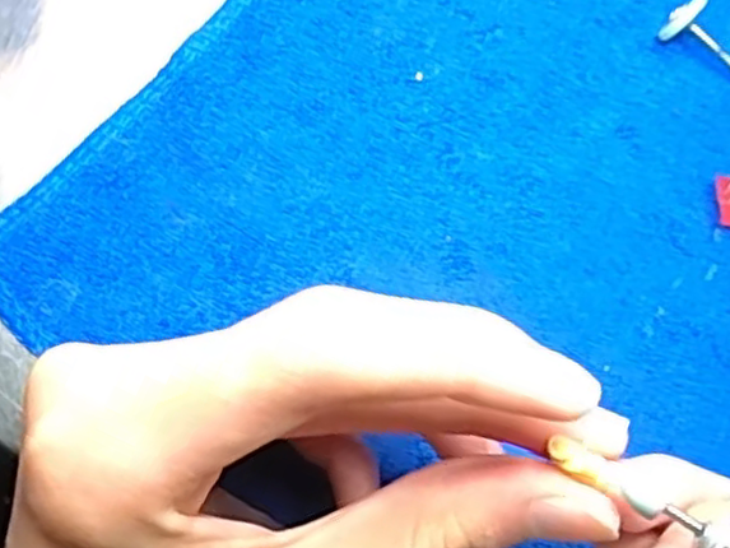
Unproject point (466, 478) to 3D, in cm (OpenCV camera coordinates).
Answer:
(1.8, 3.7, 15.5)

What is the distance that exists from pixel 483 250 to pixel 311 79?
0.220ft

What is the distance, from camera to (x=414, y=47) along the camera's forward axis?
0.791ft

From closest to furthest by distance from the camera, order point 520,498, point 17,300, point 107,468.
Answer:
point 107,468 < point 520,498 < point 17,300

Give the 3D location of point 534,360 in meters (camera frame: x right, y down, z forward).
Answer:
(0.027, 0.014, 0.139)

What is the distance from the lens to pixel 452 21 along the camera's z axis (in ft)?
0.803

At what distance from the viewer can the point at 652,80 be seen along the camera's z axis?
247mm

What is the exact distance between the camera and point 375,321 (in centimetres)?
13.2

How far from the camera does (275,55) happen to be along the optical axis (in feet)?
0.775

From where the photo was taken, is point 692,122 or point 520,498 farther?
point 692,122

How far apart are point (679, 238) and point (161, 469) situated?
16.2 cm

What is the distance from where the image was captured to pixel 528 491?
0.152 metres

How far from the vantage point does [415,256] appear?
0.745 ft

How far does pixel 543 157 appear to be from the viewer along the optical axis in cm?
23.8

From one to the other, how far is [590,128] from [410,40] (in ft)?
0.182

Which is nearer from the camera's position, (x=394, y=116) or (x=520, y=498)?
(x=520, y=498)

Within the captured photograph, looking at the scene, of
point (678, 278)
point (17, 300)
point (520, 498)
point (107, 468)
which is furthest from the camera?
point (678, 278)

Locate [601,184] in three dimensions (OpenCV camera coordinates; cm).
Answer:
(6.4, -2.4, 23.8)

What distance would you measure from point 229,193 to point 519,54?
91 mm

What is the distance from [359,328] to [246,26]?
135 millimetres

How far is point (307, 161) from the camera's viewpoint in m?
0.230

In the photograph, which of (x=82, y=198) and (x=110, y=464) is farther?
(x=82, y=198)

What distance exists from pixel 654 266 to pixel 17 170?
173mm
